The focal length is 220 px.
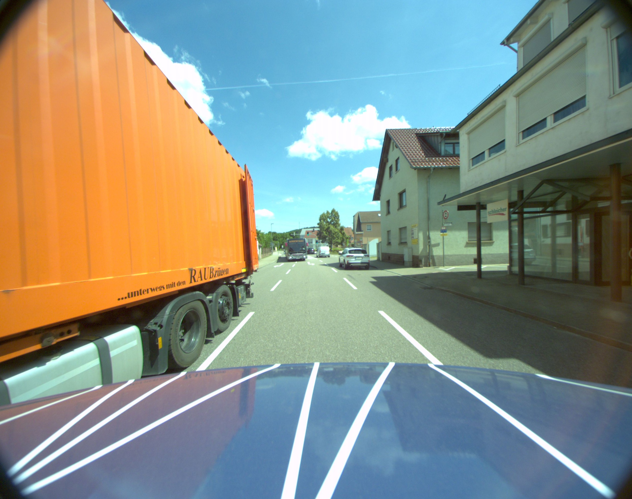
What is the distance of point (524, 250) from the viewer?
759cm

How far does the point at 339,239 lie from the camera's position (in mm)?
53896

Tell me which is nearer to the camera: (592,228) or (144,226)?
(144,226)

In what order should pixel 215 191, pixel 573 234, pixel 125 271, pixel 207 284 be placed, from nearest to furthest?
1. pixel 125 271
2. pixel 207 284
3. pixel 215 191
4. pixel 573 234

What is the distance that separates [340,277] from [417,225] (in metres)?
6.91

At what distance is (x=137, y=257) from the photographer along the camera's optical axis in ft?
7.64

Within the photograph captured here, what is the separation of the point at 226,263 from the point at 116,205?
8.68ft

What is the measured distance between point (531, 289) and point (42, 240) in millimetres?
11219

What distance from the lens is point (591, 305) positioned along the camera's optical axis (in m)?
5.64

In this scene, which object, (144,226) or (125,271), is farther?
(144,226)

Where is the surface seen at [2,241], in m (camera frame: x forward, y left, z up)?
(1.32, 1.88, 0.06)

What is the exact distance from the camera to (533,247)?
28.9ft

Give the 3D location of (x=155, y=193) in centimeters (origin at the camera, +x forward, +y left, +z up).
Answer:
(265, 193, 70)

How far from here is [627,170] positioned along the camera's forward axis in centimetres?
503

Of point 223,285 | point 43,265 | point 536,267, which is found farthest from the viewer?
point 536,267

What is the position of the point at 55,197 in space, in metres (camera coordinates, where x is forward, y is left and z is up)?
(1.60, 1.89, 0.39)

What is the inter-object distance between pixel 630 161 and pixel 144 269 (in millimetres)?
8778

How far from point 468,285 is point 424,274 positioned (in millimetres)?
3561

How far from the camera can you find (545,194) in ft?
24.3

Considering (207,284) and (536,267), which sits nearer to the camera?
(207,284)

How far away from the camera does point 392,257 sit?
2036cm

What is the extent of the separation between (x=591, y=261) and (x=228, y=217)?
422 inches

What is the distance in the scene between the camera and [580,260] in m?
7.37
